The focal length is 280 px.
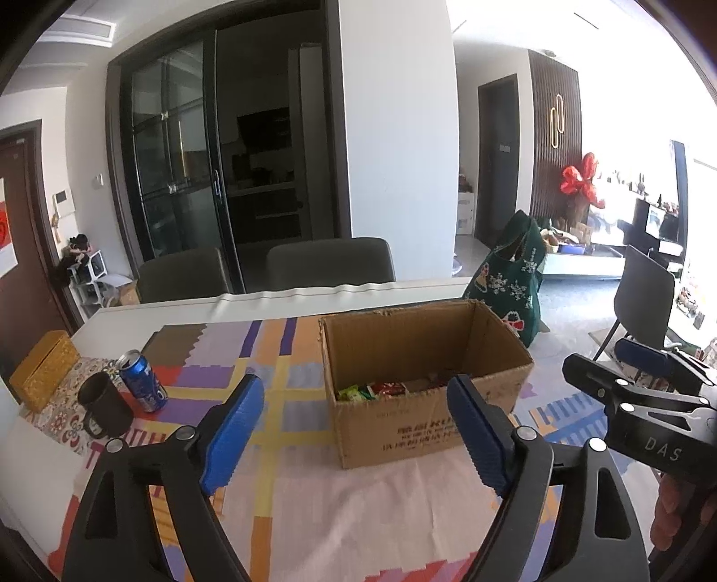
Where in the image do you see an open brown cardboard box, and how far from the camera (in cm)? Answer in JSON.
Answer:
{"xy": [426, 381], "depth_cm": 43.0}

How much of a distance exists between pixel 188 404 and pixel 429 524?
16.67 inches

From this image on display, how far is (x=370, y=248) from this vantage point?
773 millimetres

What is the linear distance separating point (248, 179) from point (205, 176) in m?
2.047

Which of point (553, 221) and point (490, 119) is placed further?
point (490, 119)

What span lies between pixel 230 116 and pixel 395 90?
2.689m

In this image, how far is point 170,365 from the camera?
0.487m

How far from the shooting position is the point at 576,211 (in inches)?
74.99

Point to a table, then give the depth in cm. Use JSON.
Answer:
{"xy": [148, 314], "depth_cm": 68.1}

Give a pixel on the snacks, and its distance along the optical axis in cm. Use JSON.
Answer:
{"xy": [376, 388], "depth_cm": 40.3}

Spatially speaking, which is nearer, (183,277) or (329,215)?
(183,277)

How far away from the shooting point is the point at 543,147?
5.737 feet

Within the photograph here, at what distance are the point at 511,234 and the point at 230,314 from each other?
66.8 centimetres

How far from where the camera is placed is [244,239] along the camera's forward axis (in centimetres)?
328.7

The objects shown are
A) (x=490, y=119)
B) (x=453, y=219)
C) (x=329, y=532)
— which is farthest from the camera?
(x=490, y=119)

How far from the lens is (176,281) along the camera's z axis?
2.642 ft

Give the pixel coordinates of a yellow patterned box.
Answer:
(43, 370)

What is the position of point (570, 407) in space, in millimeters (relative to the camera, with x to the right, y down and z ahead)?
(370, 176, 341)

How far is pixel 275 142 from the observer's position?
285.5 cm

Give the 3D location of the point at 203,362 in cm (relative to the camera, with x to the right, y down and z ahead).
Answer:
(-31.4, 12.0, 49.8)

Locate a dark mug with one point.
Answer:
(104, 405)

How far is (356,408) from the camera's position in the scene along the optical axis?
236 mm
